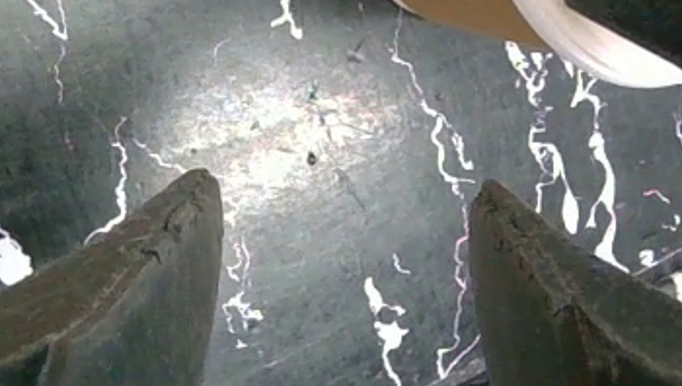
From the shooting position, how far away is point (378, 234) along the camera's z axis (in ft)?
0.886

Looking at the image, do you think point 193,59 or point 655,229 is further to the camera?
point 655,229

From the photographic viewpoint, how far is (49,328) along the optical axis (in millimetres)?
84

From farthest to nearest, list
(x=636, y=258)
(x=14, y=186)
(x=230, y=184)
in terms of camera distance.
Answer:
(x=636, y=258) > (x=230, y=184) > (x=14, y=186)

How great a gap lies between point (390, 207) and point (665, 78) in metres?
0.111

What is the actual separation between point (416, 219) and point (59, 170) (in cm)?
11.2

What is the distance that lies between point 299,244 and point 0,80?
0.097m

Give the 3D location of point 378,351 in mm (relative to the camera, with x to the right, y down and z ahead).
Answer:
(12, 50, 278)

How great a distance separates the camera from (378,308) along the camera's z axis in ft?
0.903

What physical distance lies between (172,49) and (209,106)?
0.063ft

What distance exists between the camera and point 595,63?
0.570ft

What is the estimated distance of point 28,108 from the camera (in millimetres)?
219

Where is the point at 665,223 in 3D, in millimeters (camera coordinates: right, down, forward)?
(124, 11, 322)

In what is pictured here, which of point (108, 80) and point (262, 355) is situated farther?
point (262, 355)

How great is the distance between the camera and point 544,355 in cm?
9.2

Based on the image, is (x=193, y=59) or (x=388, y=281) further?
(x=388, y=281)

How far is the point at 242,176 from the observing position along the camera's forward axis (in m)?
0.248

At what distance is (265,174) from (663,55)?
0.130 m

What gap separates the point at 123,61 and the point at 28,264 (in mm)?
59

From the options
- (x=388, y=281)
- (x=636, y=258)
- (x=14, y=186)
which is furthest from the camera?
(x=636, y=258)

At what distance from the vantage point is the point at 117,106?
22.9cm

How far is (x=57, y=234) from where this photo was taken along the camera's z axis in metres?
0.229

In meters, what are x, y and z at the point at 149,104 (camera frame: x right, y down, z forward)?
(-0.053, -0.025, 0.232)
